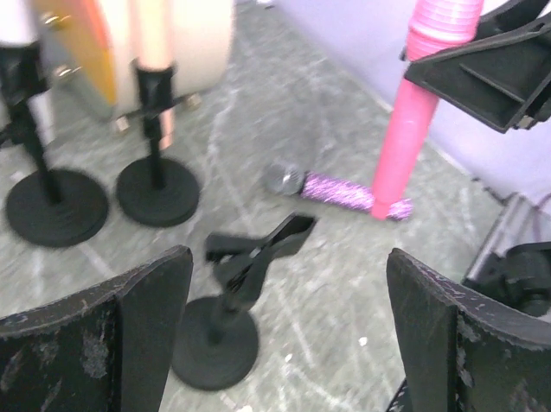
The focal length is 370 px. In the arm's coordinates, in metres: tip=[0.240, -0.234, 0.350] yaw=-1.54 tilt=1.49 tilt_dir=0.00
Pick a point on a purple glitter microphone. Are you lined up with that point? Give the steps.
Purple glitter microphone: pixel (287, 180)
Going straight down, the gripper lands at: (208, 384)
Offset right in the picture ≈ 0.070 m
Offset up in the picture ≈ 0.273 m
Picture right, in the arm's axes = (cos(yaw), sin(yaw)) = (cos(-1.54), sin(-1.54)) = (0.031, -1.000)
Picture up, in the arm's axes = (-sin(yaw), cos(yaw)) = (1.000, 0.031)
Move = offset right × picture right + offset up × picture up = 0.070 × (0.031, -1.000) + 0.273 × (1.000, 0.031) = (0.275, -0.062) m
Target = tip + move = (0.240, -0.234) + (0.275, -0.062) = (0.515, -0.296) m
Length of the move = √(0.275² + (-0.062)²) = 0.282 m
Lined up (within 0.02 m)? 0.282 ≥ 0.02, so no
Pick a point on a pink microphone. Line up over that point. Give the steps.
Pink microphone: pixel (443, 23)
Going straight down, the gripper lands at: (208, 384)
Offset right in the picture ≈ 0.089 m
Offset up in the picture ≈ 0.164 m
Picture right, in the arm's axes = (cos(yaw), sin(yaw)) = (cos(-1.54), sin(-1.54)) = (0.031, -1.000)
Picture up, in the arm's axes = (-sin(yaw), cos(yaw)) = (1.000, 0.031)
Move = offset right × picture right + offset up × picture up = 0.089 × (0.031, -1.000) + 0.164 × (1.000, 0.031) = (0.167, -0.084) m
Target = tip + move = (0.240, -0.234) + (0.167, -0.084) = (0.407, -0.318) m
Length of the move = √(0.167² + (-0.084)²) = 0.187 m
Already lined up (within 0.02 m)? 0.187 ≥ 0.02, so no
